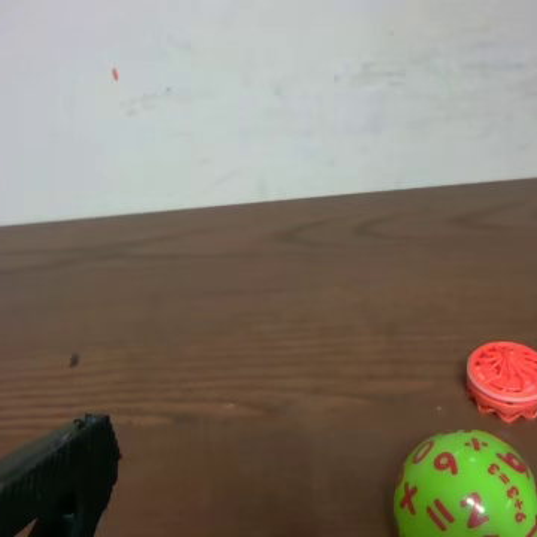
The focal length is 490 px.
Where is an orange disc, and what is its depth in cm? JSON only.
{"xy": [507, 370], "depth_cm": 30.5}
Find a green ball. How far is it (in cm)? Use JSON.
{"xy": [464, 492], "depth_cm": 19.7}
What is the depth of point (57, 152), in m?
0.559
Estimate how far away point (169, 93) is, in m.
0.531
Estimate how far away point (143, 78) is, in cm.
52.1
